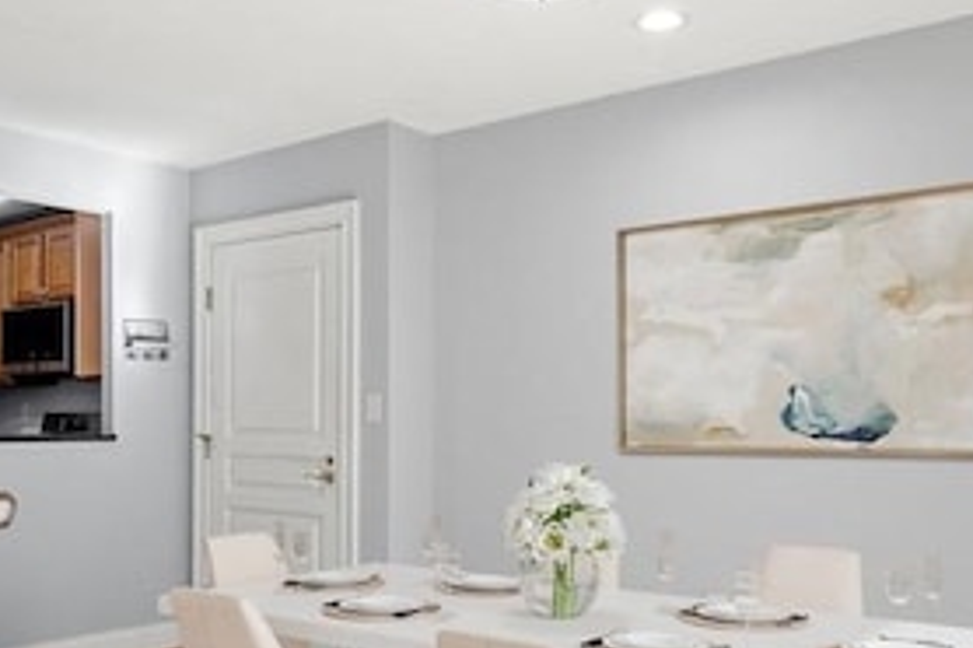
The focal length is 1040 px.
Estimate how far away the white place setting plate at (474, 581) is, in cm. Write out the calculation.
Endpoints: (439, 580), (518, 587)
Actual size ≈ 23.2 cm
Apparent size = √((518 − 439)² + (587 − 580)²) = 79 px
Depth = focal length × actual size ÷ apparent size = 1040 × 23.2 ÷ 79 = 305.4 cm
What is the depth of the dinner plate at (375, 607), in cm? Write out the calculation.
Endpoints: (325, 606), (437, 604)
Actual size ≈ 29.0 cm
Apparent size = √((437 − 325)² + (606 − 604)²) = 112 px
Depth = focal length × actual size ÷ apparent size = 1040 × 29.0 ÷ 112 = 269.3 cm
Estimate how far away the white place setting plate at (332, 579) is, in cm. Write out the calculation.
Endpoints: (286, 583), (379, 575)
Actual size ≈ 28.2 cm
Apparent size = √((379 − 286)² + (583 − 575)²) = 93 px
Depth = focal length × actual size ÷ apparent size = 1040 × 28.2 ÷ 93 = 315.4 cm
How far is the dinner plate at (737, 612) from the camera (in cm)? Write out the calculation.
Endpoints: (680, 611), (807, 613)
Actual size ≈ 31.4 cm
Apparent size = √((807 − 680)² + (613 − 611)²) = 127 px
Depth = focal length × actual size ÷ apparent size = 1040 × 31.4 ÷ 127 = 257.1 cm
